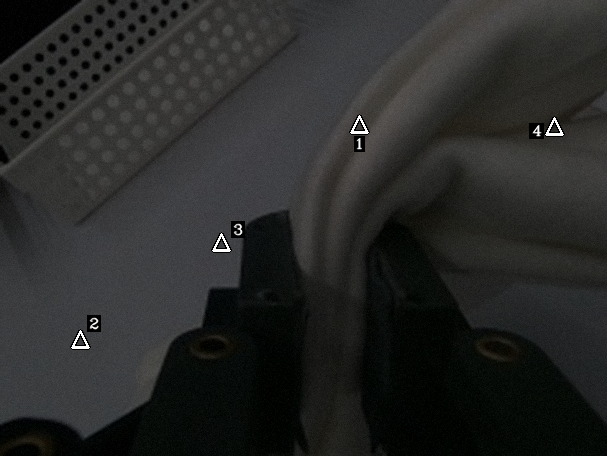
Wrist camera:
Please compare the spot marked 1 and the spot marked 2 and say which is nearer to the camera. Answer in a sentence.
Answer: The spot marked 1 is the nearer one.
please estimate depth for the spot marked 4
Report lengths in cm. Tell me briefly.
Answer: 11.4 centimeters, roughly.
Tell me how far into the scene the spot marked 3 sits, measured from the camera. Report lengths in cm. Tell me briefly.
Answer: Estimated at 33.9 centimeters.
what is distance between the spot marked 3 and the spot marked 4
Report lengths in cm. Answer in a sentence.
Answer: It's about 24.8 centimeters.
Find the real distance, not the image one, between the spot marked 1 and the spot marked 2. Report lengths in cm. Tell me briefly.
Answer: About 29.9 centimeters apart.
